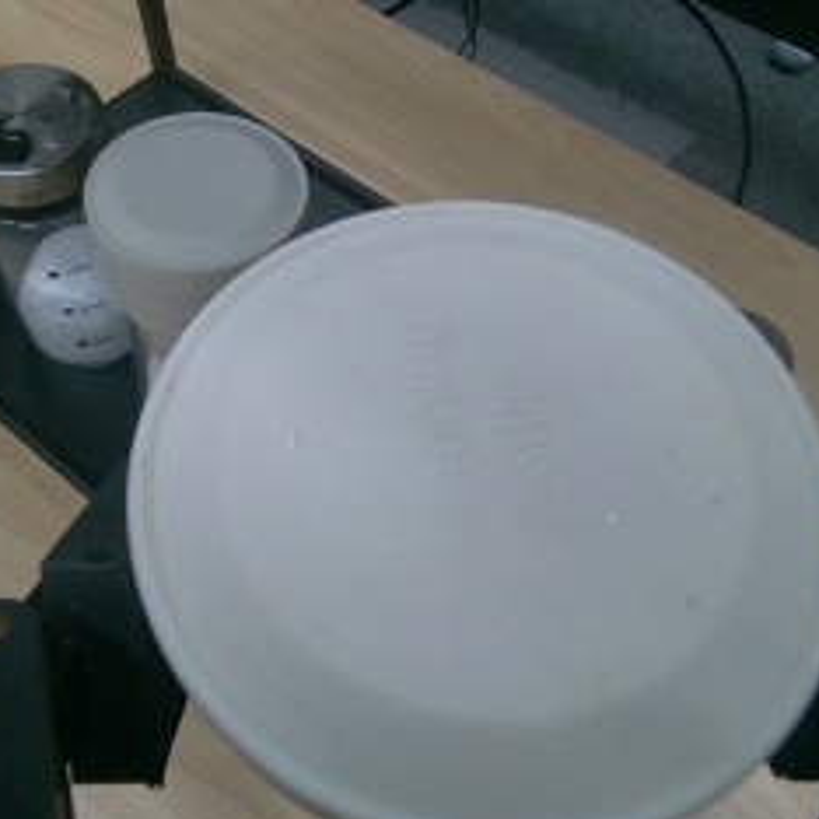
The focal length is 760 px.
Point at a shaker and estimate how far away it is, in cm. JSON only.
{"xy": [15, 120], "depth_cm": 25.7}
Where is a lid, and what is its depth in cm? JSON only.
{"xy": [484, 516], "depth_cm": 7.2}
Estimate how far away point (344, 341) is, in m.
0.081
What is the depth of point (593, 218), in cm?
41.1
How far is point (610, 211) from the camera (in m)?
0.415
